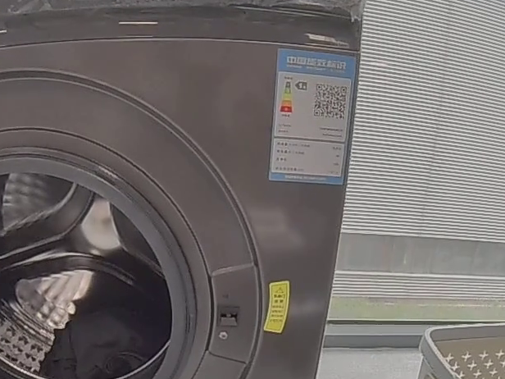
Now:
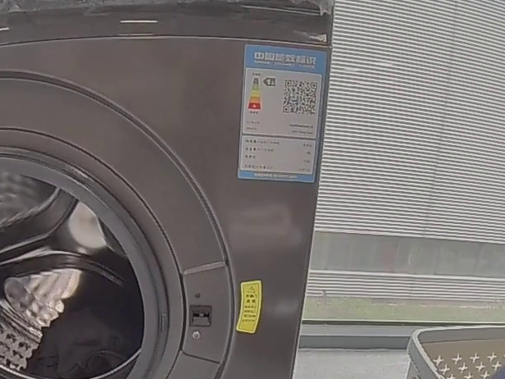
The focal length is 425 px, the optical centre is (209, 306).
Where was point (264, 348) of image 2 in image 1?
[289, 347]
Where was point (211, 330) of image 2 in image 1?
[238, 330]
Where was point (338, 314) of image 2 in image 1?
[340, 314]
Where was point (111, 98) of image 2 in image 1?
[143, 99]
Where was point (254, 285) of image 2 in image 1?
[282, 286]
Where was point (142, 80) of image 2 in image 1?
[175, 82]
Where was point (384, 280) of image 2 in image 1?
[388, 279]
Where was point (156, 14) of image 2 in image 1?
[190, 16]
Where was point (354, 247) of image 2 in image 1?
[351, 246]
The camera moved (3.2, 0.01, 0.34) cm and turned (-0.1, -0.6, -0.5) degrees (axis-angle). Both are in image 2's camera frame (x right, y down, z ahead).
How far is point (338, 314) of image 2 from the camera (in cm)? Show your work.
Same point in image 1: (340, 314)
Lens distortion: small
Without the rotation = (340, 314) rotated by (0.1, 0.6, 0.5) degrees = (345, 314)
Parallax in x = 345 - 338 = 7 px, too small to triangulate
Depth ≈ 131.3 cm
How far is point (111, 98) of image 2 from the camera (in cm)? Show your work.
Same point in image 1: (143, 99)
Lens distortion: too large to triangulate
Depth ≈ 32.5 cm
